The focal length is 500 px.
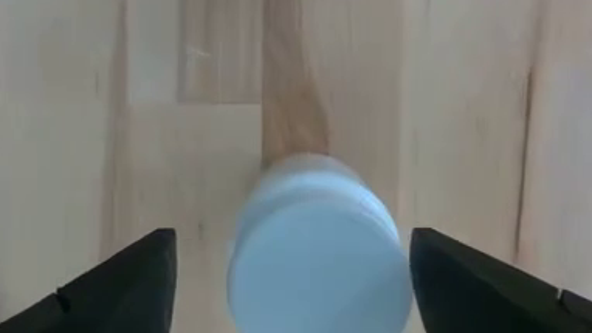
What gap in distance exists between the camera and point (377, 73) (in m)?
0.161

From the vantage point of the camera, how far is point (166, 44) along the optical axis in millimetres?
160

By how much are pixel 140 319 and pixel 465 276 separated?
5.4 cm

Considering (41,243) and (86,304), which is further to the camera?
(41,243)

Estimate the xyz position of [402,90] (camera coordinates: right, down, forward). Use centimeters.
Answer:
(3.3, -2.4, 16.2)

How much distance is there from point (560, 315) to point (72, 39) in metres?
0.154

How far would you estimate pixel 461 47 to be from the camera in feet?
0.526

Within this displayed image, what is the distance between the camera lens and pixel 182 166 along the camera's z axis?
0.165 m

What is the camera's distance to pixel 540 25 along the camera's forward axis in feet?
0.524

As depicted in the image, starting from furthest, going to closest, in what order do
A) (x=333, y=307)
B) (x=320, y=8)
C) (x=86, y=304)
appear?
(x=320, y=8)
(x=333, y=307)
(x=86, y=304)

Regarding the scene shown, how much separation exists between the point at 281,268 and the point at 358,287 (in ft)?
0.052

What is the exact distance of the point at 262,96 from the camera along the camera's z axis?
0.532 ft

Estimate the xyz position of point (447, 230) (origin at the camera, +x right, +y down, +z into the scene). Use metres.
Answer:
(0.049, 0.021, 0.167)

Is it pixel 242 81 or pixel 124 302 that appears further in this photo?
pixel 242 81

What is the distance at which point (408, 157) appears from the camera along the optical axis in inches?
6.47

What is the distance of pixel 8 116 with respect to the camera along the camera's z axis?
0.163m

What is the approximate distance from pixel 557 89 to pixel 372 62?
2.26 inches

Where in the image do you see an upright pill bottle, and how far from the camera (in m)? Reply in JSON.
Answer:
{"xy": [318, 265], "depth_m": 0.101}
